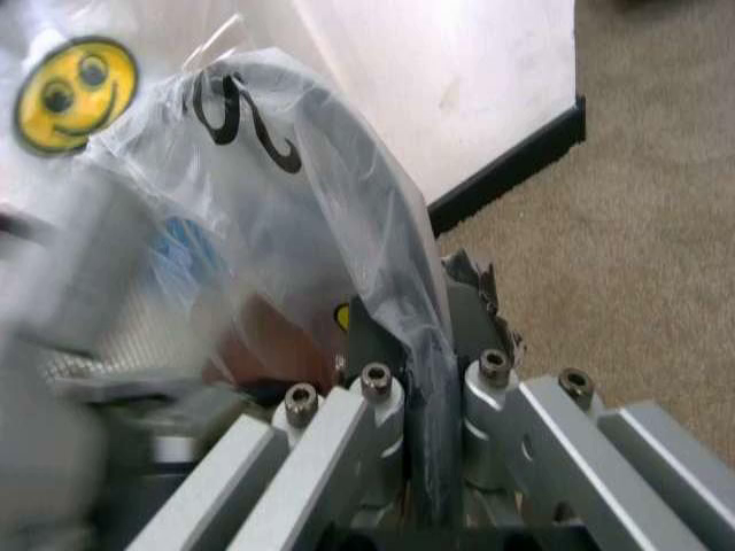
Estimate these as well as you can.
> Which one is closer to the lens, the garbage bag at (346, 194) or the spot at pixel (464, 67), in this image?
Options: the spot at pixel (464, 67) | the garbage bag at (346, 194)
the garbage bag at (346, 194)
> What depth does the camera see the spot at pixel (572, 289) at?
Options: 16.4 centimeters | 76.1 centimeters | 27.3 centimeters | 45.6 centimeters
45.6 centimeters
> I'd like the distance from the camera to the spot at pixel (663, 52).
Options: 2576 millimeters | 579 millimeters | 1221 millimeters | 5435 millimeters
579 millimeters
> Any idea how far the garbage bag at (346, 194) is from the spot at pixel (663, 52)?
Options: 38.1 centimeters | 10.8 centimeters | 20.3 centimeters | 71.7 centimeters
71.7 centimeters
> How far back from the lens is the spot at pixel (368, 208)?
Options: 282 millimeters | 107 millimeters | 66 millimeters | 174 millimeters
107 millimeters
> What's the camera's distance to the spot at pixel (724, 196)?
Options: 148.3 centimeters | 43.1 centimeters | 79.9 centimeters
43.1 centimeters
